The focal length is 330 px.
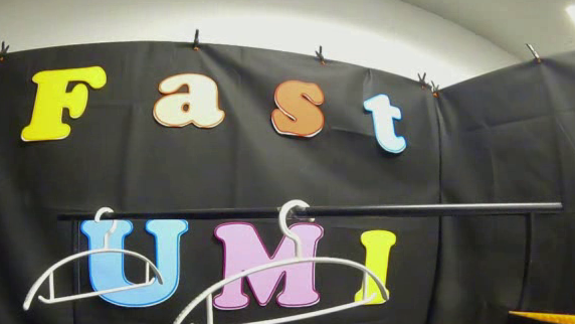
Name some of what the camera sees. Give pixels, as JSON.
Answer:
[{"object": "black rail", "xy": [423, 209]}]

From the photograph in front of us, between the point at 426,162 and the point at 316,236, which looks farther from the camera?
the point at 426,162

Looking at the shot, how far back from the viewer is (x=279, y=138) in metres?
1.14

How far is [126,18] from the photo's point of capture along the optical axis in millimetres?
1306

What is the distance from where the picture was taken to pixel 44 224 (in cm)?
76.5

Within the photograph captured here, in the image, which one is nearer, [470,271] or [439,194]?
[470,271]

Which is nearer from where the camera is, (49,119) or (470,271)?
(49,119)

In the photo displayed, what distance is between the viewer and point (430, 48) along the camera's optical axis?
1.83 m

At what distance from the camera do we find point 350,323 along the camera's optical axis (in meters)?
1.00

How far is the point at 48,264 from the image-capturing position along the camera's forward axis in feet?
2.41

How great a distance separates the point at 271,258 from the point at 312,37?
1.16 metres

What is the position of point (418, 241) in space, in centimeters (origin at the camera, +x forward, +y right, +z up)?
(120.0, 54.9, -32.9)

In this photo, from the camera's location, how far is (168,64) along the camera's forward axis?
3.547 ft

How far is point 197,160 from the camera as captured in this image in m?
1.01

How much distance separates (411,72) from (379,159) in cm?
74.8

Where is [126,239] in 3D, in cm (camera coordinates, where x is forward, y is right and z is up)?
(84.1, -47.7, -25.6)

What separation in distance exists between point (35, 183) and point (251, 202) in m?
0.72

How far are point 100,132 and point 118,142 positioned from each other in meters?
0.07
